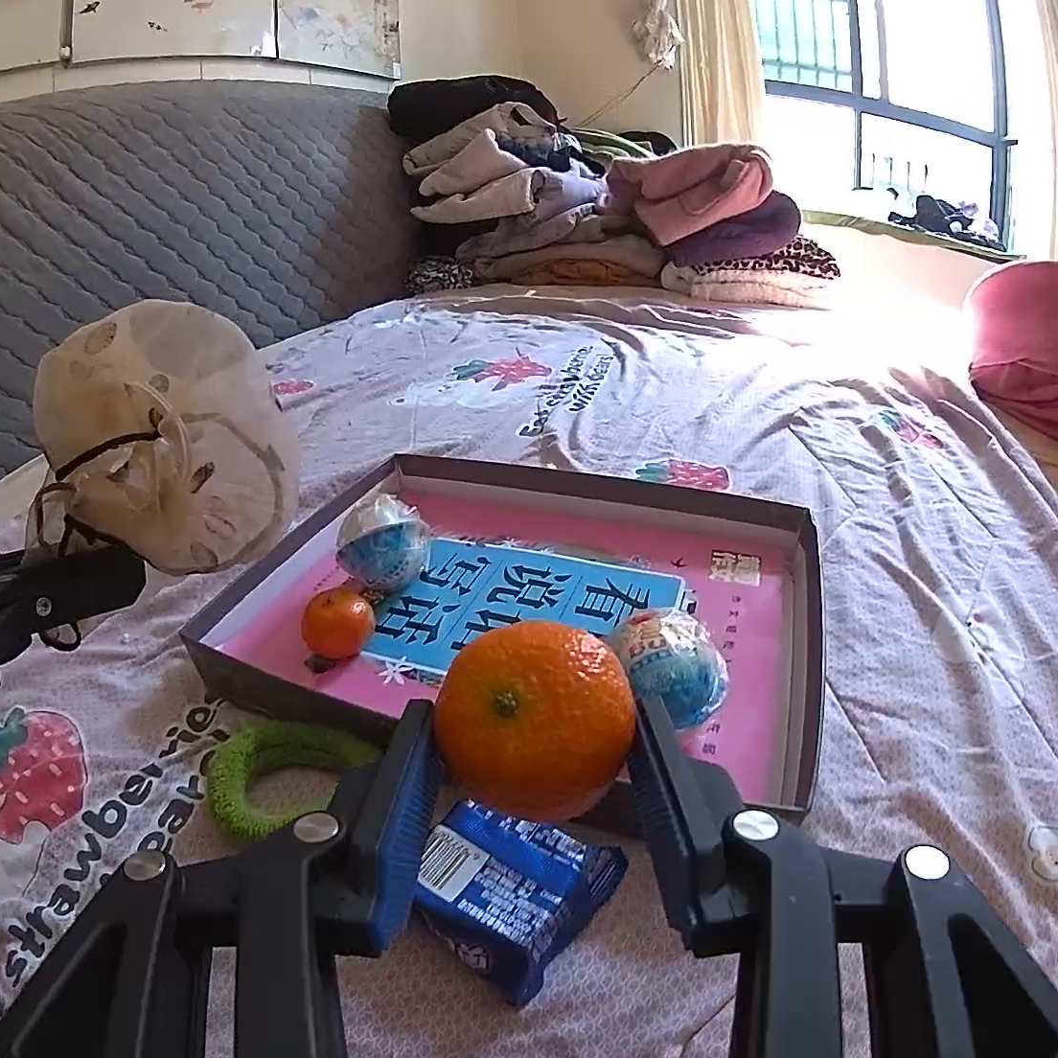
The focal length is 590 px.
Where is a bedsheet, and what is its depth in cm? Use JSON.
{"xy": [1003, 695], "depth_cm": 23.0}
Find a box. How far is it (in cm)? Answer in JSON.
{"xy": [747, 561], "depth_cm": 34.2}
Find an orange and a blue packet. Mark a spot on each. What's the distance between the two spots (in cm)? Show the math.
Orange: at (535, 703), depth ≈ 10.0 cm
Blue packet: at (508, 889), depth ≈ 16.4 cm
Gap in the image plane ≈ 7.8 cm
Depth gap = 16.4 - 10.0 = 6.4 cm
Straight-line distance = sqrt(gap in the image plane^2 + depth gap^2) = sqrt(7.8^2 + 6.4^2) = 10.1 cm
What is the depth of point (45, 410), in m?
0.10
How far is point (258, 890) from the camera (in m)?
0.06
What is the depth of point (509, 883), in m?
0.17
